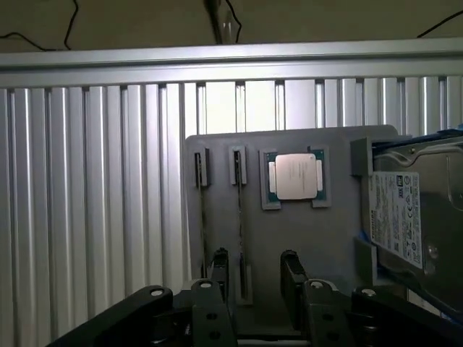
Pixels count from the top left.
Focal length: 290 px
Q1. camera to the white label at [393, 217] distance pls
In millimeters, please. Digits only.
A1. 206

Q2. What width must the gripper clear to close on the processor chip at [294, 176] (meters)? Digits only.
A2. 0.039

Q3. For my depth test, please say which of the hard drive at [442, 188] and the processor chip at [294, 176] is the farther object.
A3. processor chip

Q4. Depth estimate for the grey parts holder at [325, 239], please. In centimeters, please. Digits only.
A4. 27.3

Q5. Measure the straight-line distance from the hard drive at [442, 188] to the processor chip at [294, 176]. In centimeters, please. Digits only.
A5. 12.1

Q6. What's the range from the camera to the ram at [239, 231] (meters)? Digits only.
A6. 0.276

